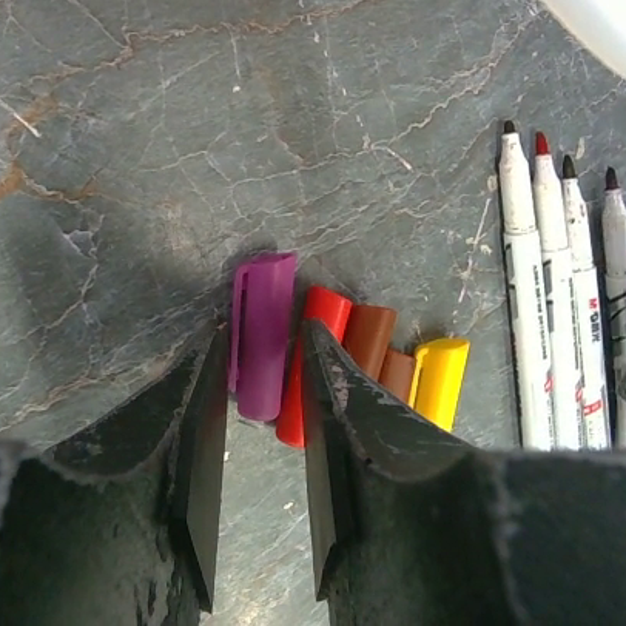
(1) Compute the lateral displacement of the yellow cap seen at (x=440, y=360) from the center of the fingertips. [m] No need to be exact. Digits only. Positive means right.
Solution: 0.05
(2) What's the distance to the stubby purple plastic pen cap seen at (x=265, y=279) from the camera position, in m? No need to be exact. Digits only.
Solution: 0.15
